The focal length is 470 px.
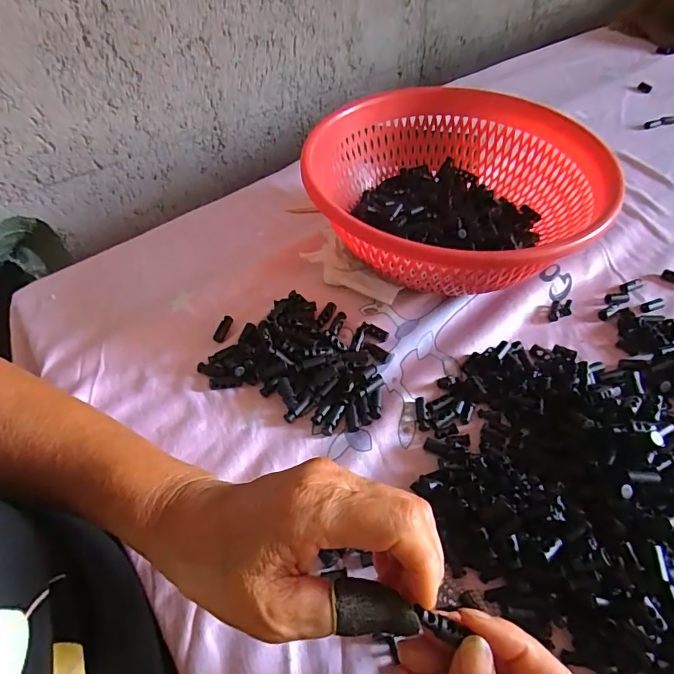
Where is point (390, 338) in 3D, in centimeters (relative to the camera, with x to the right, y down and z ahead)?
(4.5, 0.1, 39.6)

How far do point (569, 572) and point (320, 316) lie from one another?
252mm

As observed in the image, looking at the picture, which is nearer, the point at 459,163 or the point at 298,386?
the point at 298,386

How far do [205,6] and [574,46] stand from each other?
0.579 m

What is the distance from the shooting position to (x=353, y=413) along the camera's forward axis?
347mm

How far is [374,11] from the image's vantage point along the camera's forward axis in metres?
0.773

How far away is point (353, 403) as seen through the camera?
0.350m

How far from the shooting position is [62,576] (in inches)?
9.76

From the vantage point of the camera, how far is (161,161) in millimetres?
724

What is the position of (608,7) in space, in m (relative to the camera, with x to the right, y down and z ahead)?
(0.639, -0.777, 1.098)

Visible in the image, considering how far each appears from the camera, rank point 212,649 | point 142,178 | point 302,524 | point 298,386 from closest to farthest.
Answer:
1. point 302,524
2. point 212,649
3. point 298,386
4. point 142,178

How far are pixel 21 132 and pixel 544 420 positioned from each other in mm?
691

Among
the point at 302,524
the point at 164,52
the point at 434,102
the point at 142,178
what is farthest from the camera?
the point at 142,178

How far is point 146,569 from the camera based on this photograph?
0.290m

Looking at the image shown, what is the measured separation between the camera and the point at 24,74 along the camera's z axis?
1.836ft

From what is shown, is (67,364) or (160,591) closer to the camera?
(160,591)

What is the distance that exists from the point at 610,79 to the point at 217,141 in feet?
1.965

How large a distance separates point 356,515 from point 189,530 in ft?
0.275

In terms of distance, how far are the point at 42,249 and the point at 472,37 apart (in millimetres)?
878

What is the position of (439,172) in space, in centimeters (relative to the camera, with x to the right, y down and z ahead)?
(11.1, -17.9, 50.6)

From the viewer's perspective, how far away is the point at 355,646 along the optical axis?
0.260m

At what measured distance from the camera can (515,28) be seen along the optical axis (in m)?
0.970

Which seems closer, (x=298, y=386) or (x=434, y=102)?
(x=298, y=386)
